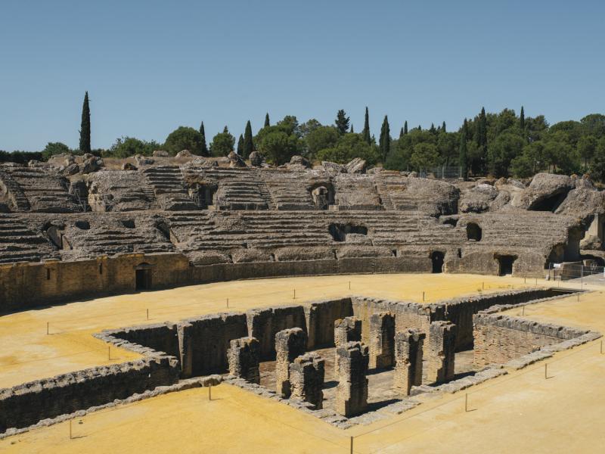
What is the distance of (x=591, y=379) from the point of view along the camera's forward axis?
47.8 ft

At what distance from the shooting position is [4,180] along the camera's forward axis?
3262 cm

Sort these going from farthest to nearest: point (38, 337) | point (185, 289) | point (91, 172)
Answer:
point (91, 172)
point (185, 289)
point (38, 337)

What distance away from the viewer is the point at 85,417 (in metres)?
11.8

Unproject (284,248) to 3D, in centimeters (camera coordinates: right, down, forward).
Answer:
(-95, 115, 3269)

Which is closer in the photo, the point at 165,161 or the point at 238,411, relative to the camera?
the point at 238,411

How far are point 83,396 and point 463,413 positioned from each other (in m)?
8.23

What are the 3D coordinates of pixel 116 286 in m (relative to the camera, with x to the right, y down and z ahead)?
(-8.14, 2.59, 26.70)

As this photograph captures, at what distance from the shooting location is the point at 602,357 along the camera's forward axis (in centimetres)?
1639

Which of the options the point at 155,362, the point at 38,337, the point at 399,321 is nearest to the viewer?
the point at 155,362

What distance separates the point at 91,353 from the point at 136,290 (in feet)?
35.0

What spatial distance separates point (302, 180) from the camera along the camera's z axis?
138ft

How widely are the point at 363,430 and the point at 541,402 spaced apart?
4.35 m

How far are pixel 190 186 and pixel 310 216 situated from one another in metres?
7.92

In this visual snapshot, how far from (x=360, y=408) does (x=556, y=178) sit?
28.6m

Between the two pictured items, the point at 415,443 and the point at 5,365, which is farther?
the point at 5,365

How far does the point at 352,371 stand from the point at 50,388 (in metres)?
7.02

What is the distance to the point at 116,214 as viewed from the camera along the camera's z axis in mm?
31906

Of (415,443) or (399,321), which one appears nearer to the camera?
(415,443)

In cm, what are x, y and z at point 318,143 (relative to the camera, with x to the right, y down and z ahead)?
(197, -1061, 7769)

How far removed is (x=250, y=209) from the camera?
37531mm

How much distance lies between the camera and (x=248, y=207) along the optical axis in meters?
37.5

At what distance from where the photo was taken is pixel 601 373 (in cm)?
1505
